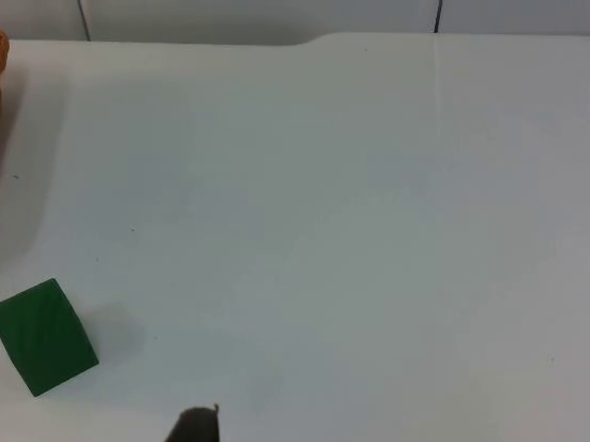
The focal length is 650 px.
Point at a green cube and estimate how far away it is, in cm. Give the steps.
Pixel: (39, 326)
Edge pixels: (21, 292), (65, 380)
Size in the image = √((65 - 21)² + (380 - 292)²) = 98 px
True size ≈ 6.8 cm
Distance = focal length × true size / size in the image = 650 × 6.8 / 98 = 45.1 cm
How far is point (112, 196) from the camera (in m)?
0.579
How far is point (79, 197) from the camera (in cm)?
58.0
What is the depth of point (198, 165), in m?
0.598
